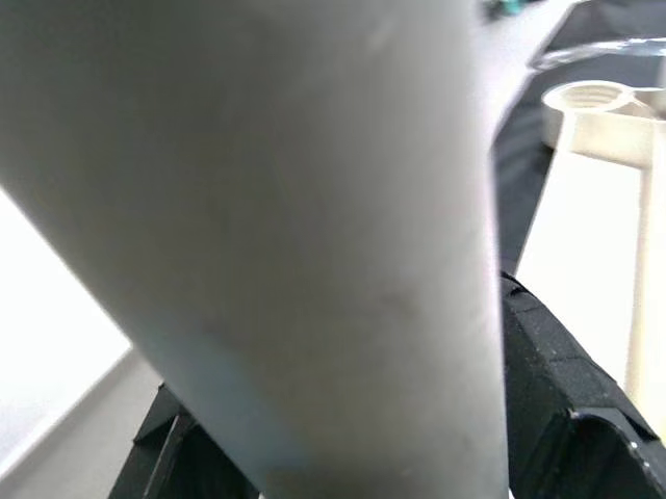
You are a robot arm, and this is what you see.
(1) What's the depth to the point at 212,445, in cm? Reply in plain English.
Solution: 6.3 cm, roughly.
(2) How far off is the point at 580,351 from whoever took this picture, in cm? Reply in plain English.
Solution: The point at 580,351 sits about 6.4 cm away.
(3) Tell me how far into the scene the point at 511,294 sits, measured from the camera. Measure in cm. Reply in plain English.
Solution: 6.9 cm from the camera.
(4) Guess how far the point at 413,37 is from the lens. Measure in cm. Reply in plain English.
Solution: About 4.8 cm from the camera.
